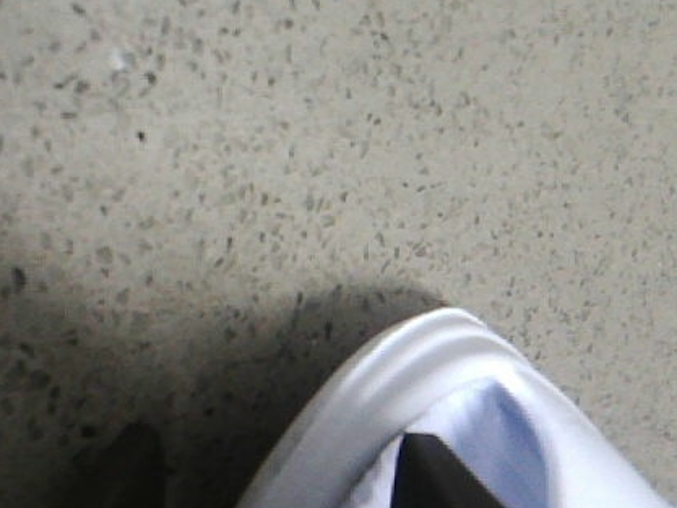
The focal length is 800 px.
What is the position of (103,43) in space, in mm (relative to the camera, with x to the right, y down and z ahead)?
(-33, -30, 112)

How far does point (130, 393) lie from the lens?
118mm

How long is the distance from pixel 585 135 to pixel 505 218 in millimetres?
38

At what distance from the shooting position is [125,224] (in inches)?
4.57

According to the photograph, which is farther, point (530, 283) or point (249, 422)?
point (530, 283)

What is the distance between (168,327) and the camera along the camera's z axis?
0.401ft

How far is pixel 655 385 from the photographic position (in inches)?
9.37

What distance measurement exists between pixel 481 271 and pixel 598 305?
0.169 ft

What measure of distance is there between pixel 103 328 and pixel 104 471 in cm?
2.7

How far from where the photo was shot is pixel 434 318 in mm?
144

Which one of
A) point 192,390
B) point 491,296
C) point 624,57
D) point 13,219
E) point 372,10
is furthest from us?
point 624,57

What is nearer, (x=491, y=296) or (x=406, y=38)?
(x=406, y=38)

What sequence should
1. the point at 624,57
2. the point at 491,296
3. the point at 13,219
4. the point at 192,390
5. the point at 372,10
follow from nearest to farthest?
1. the point at 13,219
2. the point at 192,390
3. the point at 372,10
4. the point at 491,296
5. the point at 624,57

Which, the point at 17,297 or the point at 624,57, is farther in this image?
the point at 624,57

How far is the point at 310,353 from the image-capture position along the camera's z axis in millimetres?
144

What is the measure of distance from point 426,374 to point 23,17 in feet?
0.269

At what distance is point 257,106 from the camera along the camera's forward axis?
0.132 metres

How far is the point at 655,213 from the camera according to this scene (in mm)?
231

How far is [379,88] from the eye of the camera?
15.2 centimetres

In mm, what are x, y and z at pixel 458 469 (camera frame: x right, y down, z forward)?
(15, 27, 102)

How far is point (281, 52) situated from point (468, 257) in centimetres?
6.4

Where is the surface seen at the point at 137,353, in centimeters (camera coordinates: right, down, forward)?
(-3.0, 1.5, 11.9)

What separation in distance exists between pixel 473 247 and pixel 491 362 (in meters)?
0.036
